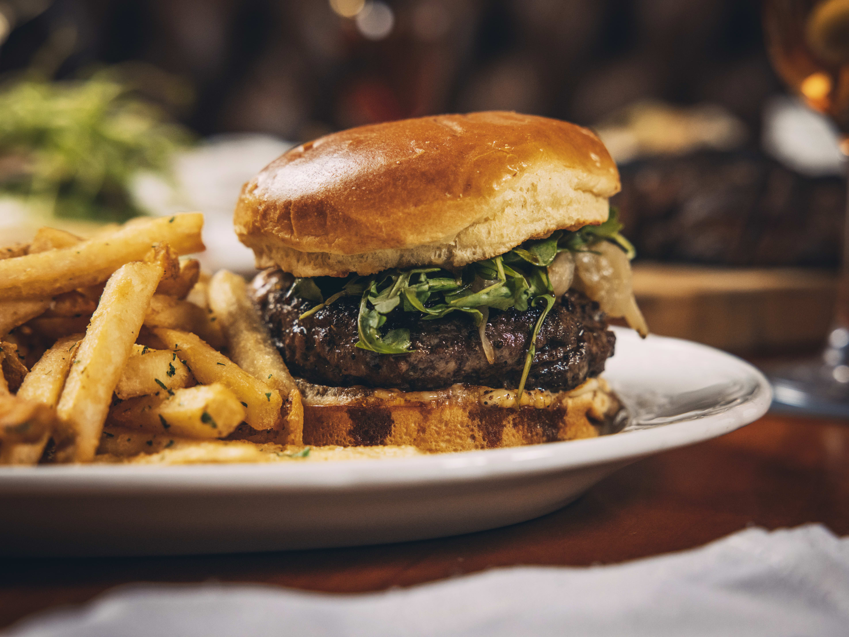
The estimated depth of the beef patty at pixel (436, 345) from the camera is 26.4 centimetres.
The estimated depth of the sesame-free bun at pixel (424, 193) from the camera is 25.3 centimetres.
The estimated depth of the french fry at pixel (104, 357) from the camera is 22.9 centimetres.
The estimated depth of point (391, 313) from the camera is 26.6 centimetres.
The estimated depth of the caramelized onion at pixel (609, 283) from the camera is 29.3 centimetres.
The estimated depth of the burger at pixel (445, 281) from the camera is 26.2 centimetres.
